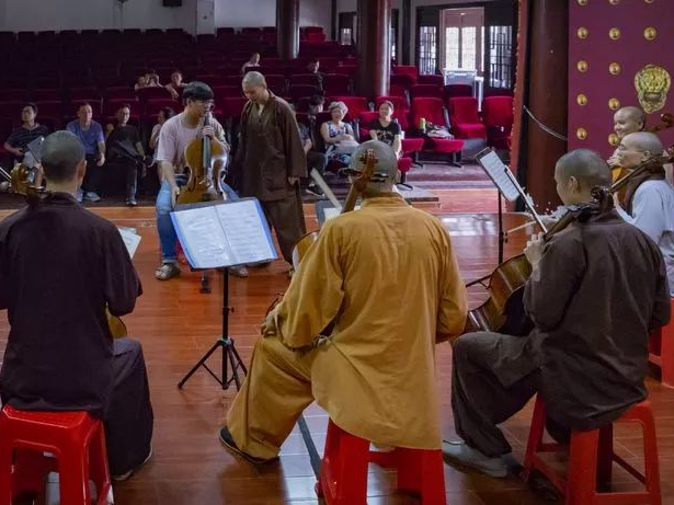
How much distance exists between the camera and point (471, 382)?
3673mm

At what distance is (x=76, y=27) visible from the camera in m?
21.4

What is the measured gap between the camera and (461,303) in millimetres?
3270

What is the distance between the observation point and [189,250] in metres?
4.08

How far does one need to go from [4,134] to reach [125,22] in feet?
38.8

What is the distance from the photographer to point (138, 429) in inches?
143

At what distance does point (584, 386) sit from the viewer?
10.7 feet

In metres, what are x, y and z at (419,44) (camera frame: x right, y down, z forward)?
(1.39, -3.53, 17.75)

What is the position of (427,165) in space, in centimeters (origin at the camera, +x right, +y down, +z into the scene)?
(105, -100, 1213)

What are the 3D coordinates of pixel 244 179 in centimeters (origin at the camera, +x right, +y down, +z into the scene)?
(-58, -47, 664)

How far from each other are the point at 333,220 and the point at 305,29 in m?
17.8

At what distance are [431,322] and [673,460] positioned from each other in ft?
4.30

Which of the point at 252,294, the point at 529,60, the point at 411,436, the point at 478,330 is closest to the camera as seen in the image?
the point at 411,436

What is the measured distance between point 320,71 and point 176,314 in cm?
945

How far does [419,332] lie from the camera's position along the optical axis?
10.2 ft

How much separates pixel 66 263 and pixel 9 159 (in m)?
7.98

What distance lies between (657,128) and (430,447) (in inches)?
111

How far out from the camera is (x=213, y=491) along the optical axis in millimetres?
3541

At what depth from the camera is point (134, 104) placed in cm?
1109

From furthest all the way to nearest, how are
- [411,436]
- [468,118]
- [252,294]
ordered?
[468,118]
[252,294]
[411,436]

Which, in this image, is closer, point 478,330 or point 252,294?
point 478,330

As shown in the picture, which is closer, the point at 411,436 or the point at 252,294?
the point at 411,436

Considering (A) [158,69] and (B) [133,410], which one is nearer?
(B) [133,410]
